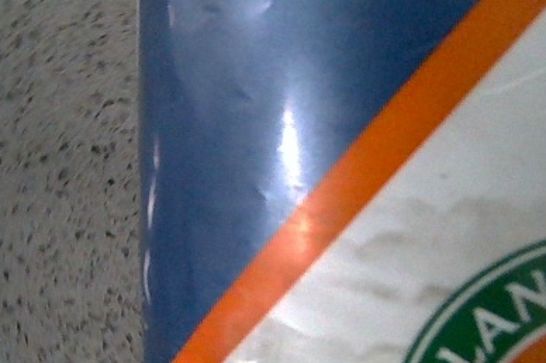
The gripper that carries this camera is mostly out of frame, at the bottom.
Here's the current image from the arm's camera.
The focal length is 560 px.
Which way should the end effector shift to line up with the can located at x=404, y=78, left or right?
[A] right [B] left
A
